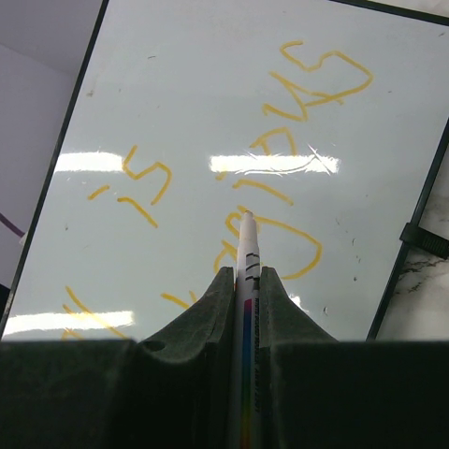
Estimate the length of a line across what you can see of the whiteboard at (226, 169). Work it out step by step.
Real size ~ 30.8 cm
Edge pixels: (53, 169), (436, 169)
Size in the image = 436 - 53 = 383 px
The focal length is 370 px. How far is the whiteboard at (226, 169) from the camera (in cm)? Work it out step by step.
Depth = focal length * real size / size in the image = 370 * 30.8 / 383 = 29.8 cm
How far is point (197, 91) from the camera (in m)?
0.29
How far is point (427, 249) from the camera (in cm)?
24.8
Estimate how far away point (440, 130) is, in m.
0.25
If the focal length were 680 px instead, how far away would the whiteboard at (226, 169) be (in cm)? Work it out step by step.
Depth = focal length * real size / size in the image = 680 * 30.8 / 383 = 54.7 cm
